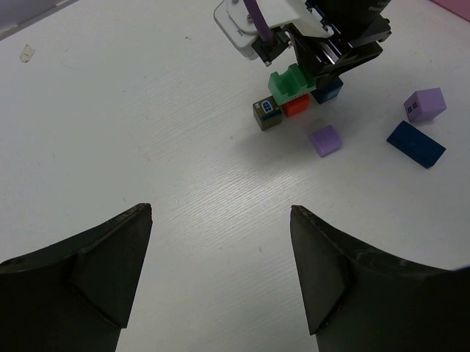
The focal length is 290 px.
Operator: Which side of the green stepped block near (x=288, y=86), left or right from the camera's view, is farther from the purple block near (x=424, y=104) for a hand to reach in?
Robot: left
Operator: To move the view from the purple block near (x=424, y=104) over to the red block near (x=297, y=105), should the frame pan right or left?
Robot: left
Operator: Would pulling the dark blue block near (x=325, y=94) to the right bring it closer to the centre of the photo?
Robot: no
